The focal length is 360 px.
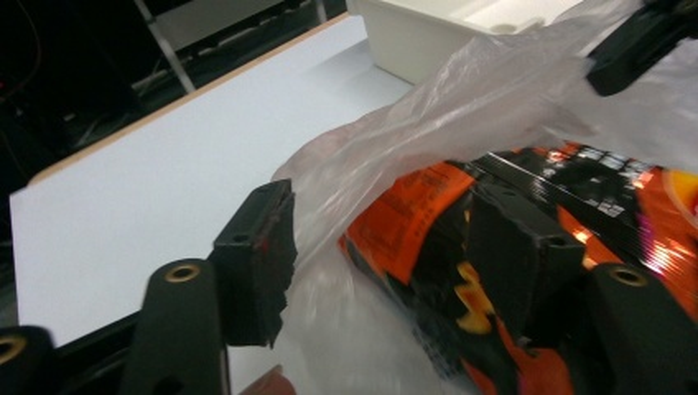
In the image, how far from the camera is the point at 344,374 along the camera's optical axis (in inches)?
7.36

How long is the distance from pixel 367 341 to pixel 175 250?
6.51 inches

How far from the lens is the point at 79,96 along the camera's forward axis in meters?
1.667

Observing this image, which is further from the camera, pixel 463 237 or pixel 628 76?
pixel 628 76

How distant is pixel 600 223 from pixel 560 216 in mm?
13

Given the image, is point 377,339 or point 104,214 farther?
point 104,214

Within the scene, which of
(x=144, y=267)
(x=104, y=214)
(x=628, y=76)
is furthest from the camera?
(x=104, y=214)

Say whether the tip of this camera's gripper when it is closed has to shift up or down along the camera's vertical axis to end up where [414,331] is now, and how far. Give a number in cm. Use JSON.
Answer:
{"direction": "down", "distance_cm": 6.4}

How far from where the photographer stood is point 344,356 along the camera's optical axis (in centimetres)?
19.3

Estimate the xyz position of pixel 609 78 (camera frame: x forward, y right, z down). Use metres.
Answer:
(0.185, 0.136, -0.063)

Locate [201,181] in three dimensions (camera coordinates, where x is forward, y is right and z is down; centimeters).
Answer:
(31.8, -13.2, -1.4)

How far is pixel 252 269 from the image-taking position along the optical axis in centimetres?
7.3

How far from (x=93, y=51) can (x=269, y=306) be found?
6.333ft

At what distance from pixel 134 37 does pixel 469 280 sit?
1909mm

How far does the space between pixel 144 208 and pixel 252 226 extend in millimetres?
278

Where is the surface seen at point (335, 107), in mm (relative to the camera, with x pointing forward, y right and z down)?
(353, -14, -89)

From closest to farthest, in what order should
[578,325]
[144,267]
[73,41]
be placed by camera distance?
1. [578,325]
2. [144,267]
3. [73,41]

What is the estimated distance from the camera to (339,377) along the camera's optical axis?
186 mm

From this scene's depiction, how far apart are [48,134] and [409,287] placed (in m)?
1.926

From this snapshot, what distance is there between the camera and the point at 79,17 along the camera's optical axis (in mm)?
1431

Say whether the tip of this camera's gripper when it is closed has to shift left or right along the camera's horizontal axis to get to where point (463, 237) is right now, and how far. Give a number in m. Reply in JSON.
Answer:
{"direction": "right", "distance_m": 0.039}

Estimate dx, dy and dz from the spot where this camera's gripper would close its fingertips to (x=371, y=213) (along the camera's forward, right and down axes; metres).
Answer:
(0.077, 0.002, 0.001)

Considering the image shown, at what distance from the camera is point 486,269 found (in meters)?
0.092

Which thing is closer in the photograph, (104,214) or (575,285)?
(575,285)

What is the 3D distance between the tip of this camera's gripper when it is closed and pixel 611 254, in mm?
88

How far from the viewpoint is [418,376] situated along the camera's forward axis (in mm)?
180

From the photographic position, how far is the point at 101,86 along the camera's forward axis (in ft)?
5.391
